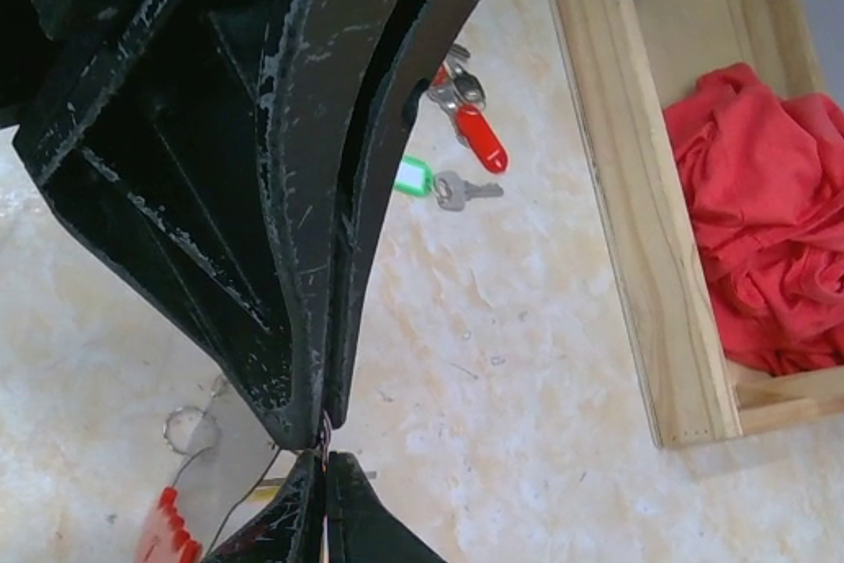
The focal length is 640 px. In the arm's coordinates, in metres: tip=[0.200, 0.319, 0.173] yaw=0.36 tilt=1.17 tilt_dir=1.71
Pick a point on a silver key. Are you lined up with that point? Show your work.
Silver key: pixel (453, 190)
Where the gripper would land, going straight down: (173, 497)
Error right in the image ≈ 0.154 m
Error up in the image ≈ 0.189 m
Image right, in the arm's axes = (cos(yaw), sin(yaw)) = (cos(0.36), sin(0.36)) = (0.936, 0.352)
Image up, in the arm's axes = (-sin(yaw), cos(yaw)) = (-0.352, 0.936)
Move = error right × image right + error up × image up = 0.154 × (0.936, 0.352) + 0.189 × (-0.352, 0.936) = (0.078, 0.231) m
Target = tip + move = (0.200, 0.319) + (0.078, 0.231) = (0.278, 0.550) m
Length of the move = √(0.078² + 0.231²) = 0.244 m
Lined up (within 0.02 m)? 0.244 ≥ 0.02, so no
